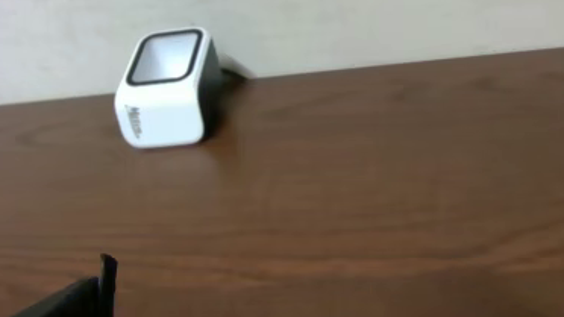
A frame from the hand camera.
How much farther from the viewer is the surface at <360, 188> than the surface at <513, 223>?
Roughly 0.072 m.
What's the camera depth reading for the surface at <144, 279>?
Roughly 0.362 m.
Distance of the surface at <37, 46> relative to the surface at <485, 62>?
Roughly 0.556 m.
